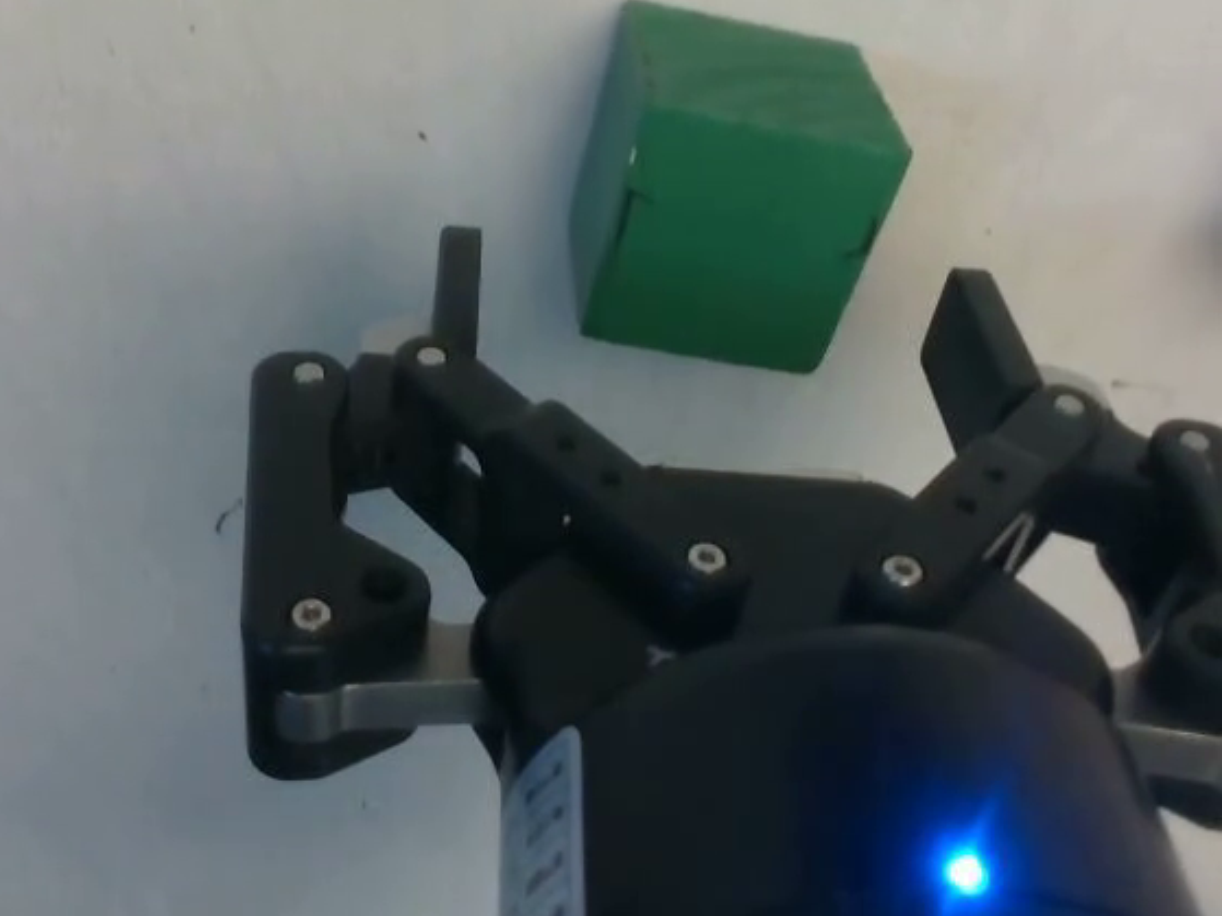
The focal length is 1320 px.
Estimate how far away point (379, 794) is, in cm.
42.3
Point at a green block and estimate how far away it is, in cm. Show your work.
Position in the image: (737, 186)
Edge pixels: (704, 357), (772, 29)
Span in the image = sqrt((772 - 704)^2 + (357 - 29)^2) = 335 px
Physical span ≈ 6.6 cm
Depth = focal length * physical span / span in the image = 1320 * 6.6 / 335 = 26.0 cm
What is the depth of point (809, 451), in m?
0.34
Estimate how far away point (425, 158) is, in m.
0.28
